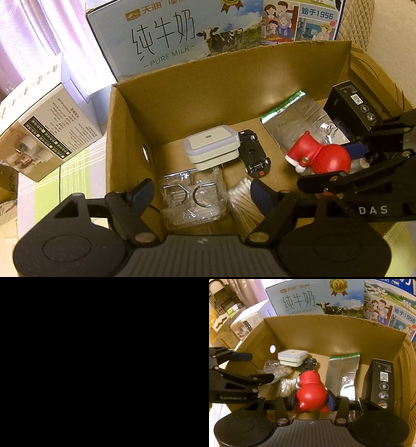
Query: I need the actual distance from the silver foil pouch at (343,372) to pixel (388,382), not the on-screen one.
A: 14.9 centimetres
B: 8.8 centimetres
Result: B
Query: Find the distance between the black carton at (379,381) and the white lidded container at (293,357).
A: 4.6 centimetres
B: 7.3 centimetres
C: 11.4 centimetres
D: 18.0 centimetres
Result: D
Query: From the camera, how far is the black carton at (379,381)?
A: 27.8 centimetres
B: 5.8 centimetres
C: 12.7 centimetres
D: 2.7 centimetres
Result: C
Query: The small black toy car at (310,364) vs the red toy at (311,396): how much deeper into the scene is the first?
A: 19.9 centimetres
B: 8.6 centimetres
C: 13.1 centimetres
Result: C
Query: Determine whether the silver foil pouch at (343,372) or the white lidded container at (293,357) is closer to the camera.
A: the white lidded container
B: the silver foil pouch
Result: B
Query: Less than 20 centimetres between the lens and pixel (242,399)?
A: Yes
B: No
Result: A
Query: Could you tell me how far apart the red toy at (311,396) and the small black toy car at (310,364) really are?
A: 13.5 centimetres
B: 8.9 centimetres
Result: A
